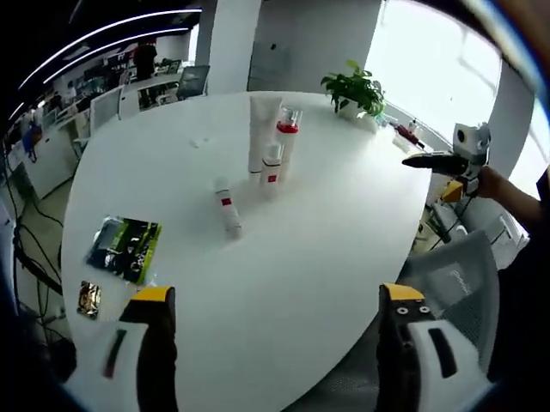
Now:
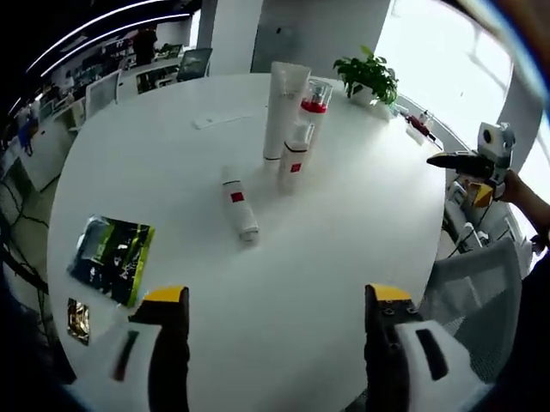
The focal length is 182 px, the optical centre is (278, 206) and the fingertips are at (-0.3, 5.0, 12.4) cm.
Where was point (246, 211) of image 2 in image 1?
[232, 213]
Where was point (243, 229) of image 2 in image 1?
[231, 228]
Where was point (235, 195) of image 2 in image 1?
[225, 201]
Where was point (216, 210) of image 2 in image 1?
[209, 213]
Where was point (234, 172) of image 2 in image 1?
[224, 183]
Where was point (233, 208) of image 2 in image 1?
[223, 211]
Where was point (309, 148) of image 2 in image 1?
[283, 163]
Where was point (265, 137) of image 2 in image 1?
[248, 155]
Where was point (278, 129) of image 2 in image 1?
[257, 148]
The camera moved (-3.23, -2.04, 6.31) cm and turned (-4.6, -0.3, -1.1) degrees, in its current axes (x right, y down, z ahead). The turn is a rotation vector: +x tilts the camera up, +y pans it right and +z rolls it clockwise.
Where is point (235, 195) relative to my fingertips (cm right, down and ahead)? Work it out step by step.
In image 1: (225, 201)
Lens distortion: small
Corrected for the turn = (225, 201) rotated by (4.6, 0.3, 1.1) degrees = (226, 185)
Shift in y = 185 - 195 = -10 px
Pixels from centre = 185 - 206 = -21 px
Depth = (focal length * move down - pixels from centre * move ahead) / shift = (182 * (-2.04) - (-21) * 6.31) / (-10) = (-371.28 - (-132.51)) / (-10) = -238.77 / (-10) = 23.9 cm
Right of the camera = (x - centre x) * depth / focal length = (235 - 278) * 23.9 / 182 = -5.6 cm
Down from the camera = (y - centre y) * depth / focal length = (195 - 206) * 23.9 / 182 = -1.4 cm
Offset = (right, down, depth) - fingertips = (-5.6, -1.4, 23.9) - (-0.3, 5.0, 12.4) = (-5.3, -6.4, 11.5) cm
Would closing now pinch that exact spot? no
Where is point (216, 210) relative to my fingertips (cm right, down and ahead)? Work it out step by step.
In image 1: (209, 213)
Lens distortion: small
Corrected for the turn = (209, 213) rotated by (4.6, 0.3, 1.1) degrees = (210, 197)
Shift in y = 197 - 210 = -13 px
Pixels from centre = 197 - 206 = -9 px
Depth = (focal length * move down - pixels from centre * move ahead) / shift = (182 * (-2.04) - (-9) * 6.31) / (-13) = (-371.28 - (-56.79)) / (-13) = -314.49 / (-13) = 24.2 cm
Right of the camera ~ -8.6 cm
Down from the camera ~ 0.6 cm
Offset = (right, down, depth) - fingertips = (-8.6, 0.6, 24.2) - (-0.3, 5.0, 12.4) = (-8.3, -4.4, 11.8) cm
Would closing now pinch that exact spot? no
